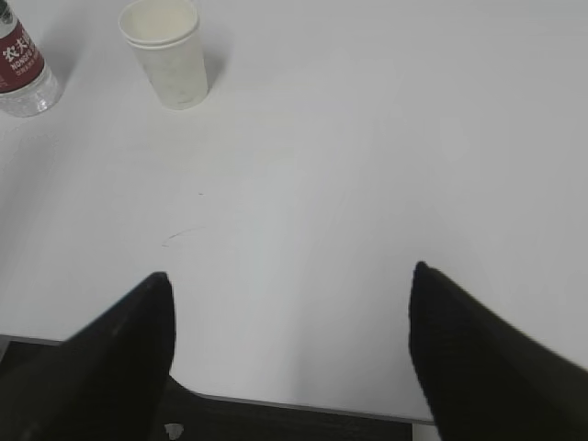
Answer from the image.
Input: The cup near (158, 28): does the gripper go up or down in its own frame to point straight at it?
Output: Up.
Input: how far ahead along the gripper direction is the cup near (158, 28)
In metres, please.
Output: 0.381 m.
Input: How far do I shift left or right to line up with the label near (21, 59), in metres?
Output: Left 0.251 m.
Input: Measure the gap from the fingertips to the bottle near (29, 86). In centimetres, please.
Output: 44.7 cm.
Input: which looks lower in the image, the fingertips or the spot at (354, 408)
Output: The spot at (354, 408).
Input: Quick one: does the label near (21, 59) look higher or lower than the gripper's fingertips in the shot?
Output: Higher.
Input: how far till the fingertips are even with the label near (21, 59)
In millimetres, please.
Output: 359 mm.
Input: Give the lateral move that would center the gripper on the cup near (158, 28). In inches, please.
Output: Left 4.9 in.
